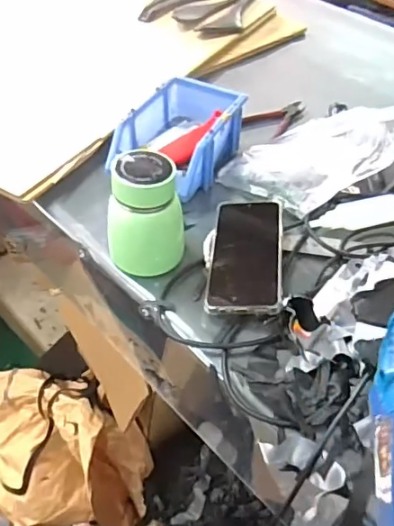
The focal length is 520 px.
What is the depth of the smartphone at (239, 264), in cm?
57.3
